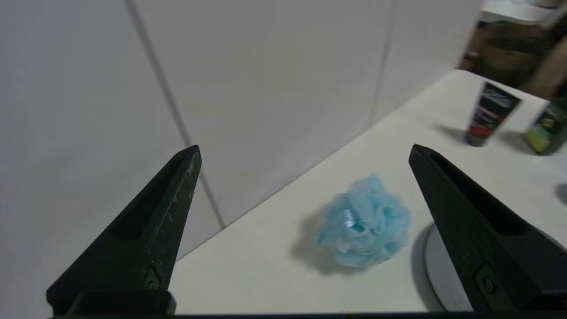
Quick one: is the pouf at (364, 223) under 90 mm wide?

no

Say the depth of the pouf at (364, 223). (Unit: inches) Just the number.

15.4

